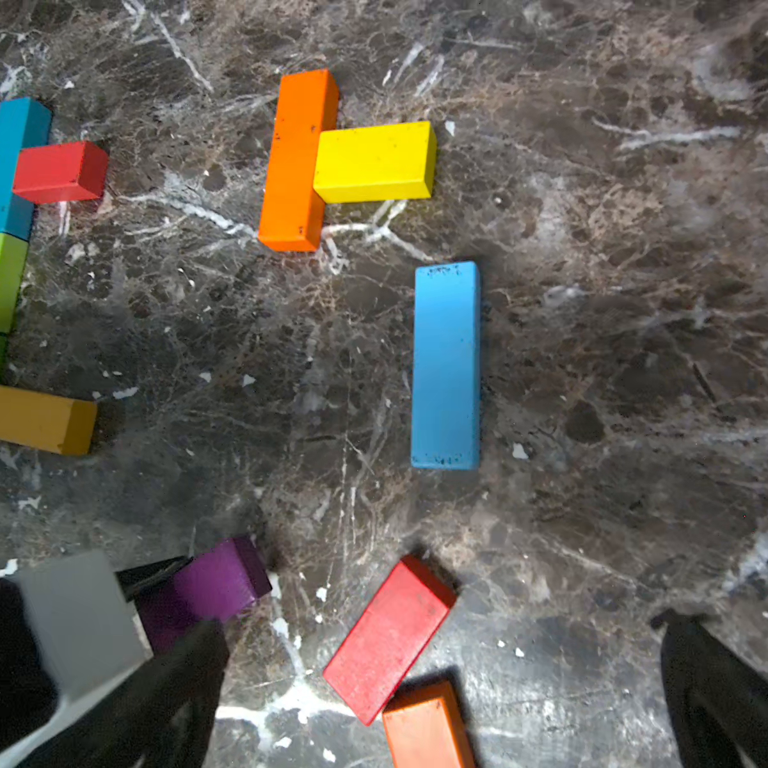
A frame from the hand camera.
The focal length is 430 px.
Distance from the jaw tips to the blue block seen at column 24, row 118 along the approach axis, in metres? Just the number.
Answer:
0.272
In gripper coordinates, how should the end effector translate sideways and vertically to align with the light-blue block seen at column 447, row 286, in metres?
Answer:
0.004 right / 0.041 up
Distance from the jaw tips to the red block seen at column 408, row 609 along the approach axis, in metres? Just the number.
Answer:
0.063
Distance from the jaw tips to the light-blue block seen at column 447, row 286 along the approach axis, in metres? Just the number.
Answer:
0.133
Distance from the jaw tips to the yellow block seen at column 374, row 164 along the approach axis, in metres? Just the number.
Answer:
0.176
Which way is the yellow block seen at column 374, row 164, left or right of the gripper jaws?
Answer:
left
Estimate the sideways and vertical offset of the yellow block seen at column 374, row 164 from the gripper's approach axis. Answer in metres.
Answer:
0.032 left / 0.088 up
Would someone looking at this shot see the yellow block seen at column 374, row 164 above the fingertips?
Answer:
yes
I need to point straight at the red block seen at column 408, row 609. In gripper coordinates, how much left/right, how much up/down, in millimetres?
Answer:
12 left / 71 down
